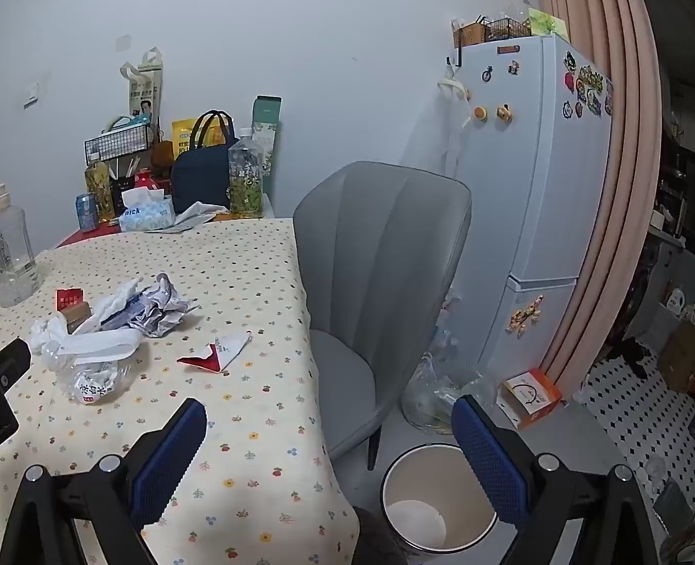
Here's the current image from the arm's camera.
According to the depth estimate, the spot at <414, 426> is 107 centimetres from the camera.
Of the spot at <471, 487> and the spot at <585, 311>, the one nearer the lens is the spot at <471, 487>.
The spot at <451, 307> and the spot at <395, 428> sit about 55 centimetres from each other.
